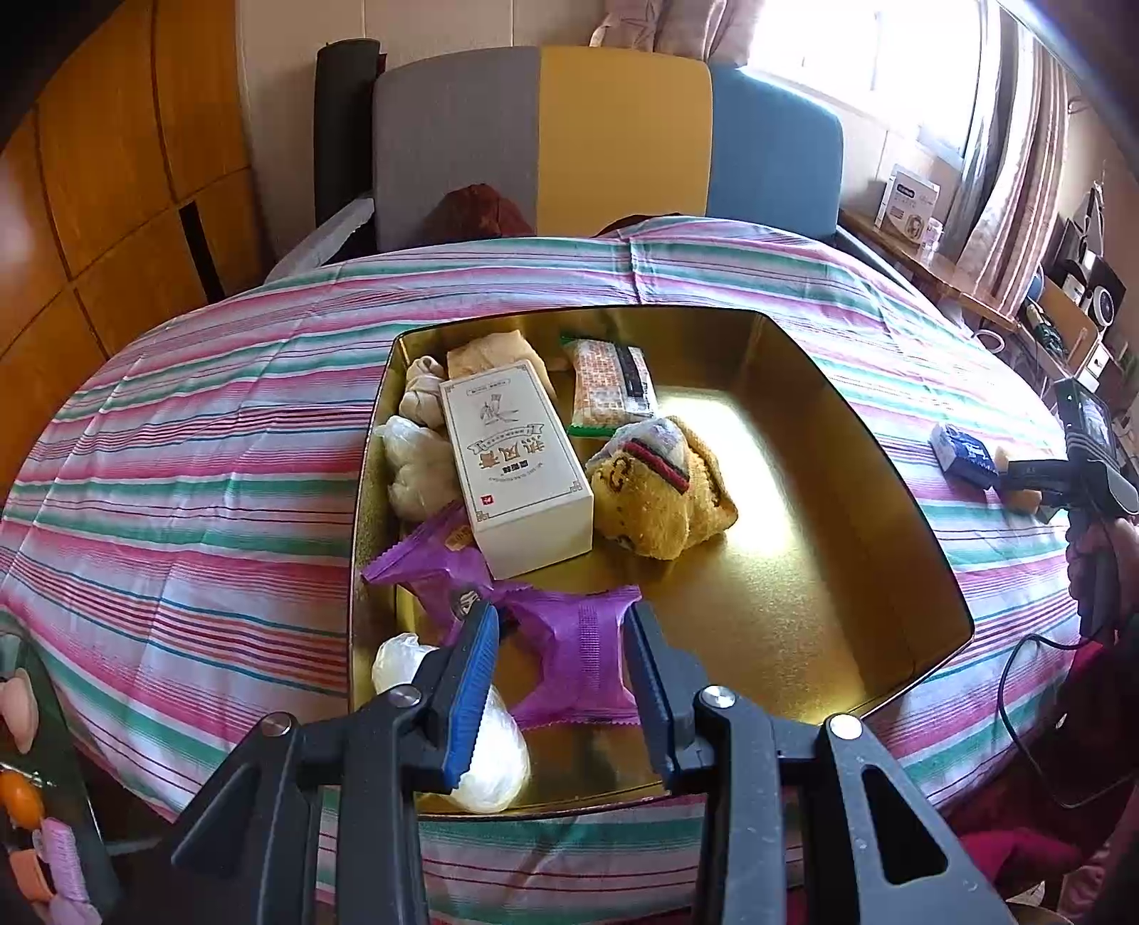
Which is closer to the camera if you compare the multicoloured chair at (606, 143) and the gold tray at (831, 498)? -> gold tray
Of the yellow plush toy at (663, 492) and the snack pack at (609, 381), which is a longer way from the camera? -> snack pack
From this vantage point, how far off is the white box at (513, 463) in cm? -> 19.0
